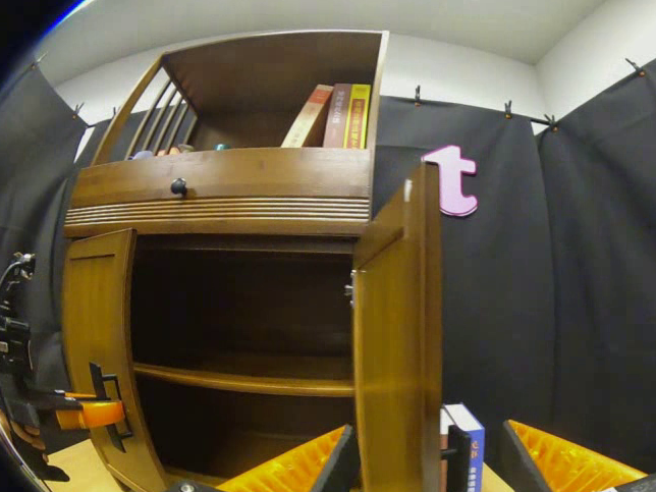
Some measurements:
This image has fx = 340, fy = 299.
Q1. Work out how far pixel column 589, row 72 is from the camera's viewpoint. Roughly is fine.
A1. 136 centimetres

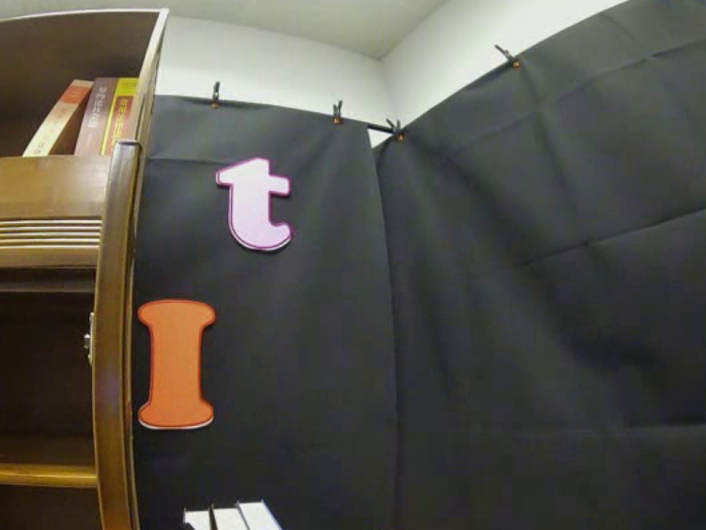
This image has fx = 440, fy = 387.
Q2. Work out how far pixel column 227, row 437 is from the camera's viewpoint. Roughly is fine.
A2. 88 centimetres

